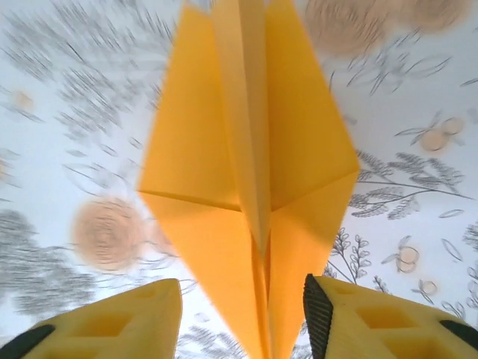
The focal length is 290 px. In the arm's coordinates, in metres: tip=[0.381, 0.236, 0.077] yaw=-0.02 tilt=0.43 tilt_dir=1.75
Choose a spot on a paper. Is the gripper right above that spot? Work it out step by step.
Paper: at (218, 158)
Where the gripper would land: (249, 265)
Gap right in the picture ≈ -0.014 m
Gap up in the picture ≈ 0.045 m
Picture right, in the arm's axes = (cos(yaw), sin(yaw)) = (cos(-0.02), sin(-0.02)) = (1.000, -0.020)
Picture up, in the arm's axes = (-sin(yaw), cos(yaw)) = (0.020, 1.000)
Move = gap right × picture right + gap up × picture up = -0.014 × (1.000, -0.020) + 0.045 × (0.020, 1.000) = (-0.013, 0.045) m
New position = tip + move = (0.381, 0.236) + (-0.013, 0.045) = (0.368, 0.281) m
Length of the move = √((-0.013)² + 0.045²) = 0.047 m
Lined up (within 0.02 m)? 0.047 ≥ 0.02, so no
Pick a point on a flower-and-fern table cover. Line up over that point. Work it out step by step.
Flower-and-fern table cover: at (84, 65)
Where the gripper would land: (249, 265)
Gap right in the picture ≈ -0.091 m
Gap up in the picture ≈ 0.099 m
Picture right, in the arm's axes = (cos(yaw), sin(yaw)) = (cos(-0.02), sin(-0.02)) = (1.000, -0.020)
Picture up, in the arm's axes = (-sin(yaw), cos(yaw)) = (0.020, 1.000)
Move = gap right × picture right + gap up × picture up = -0.091 × (1.000, -0.020) + 0.099 × (0.020, 1.000) = (-0.089, 0.101) m
New position = tip + move = (0.381, 0.236) + (-0.089, 0.101) = (0.292, 0.337) m
Length of the move = √((-0.089)² + 0.101²) = 0.135 m
Lined up to begin with (within 0.02 m)? 0.135 ≥ 0.02, so no
